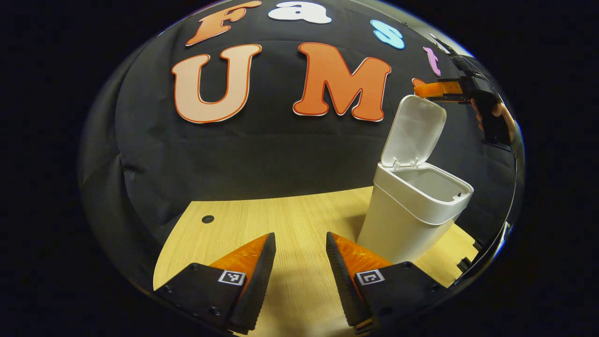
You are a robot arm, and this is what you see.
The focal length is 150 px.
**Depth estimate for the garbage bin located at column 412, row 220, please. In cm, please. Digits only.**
17.9

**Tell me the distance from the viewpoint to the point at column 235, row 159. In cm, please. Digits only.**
45.7

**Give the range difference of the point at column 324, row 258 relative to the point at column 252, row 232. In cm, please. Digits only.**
-9.3

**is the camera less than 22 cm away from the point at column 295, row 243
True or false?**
false

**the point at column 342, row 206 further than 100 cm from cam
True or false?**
false

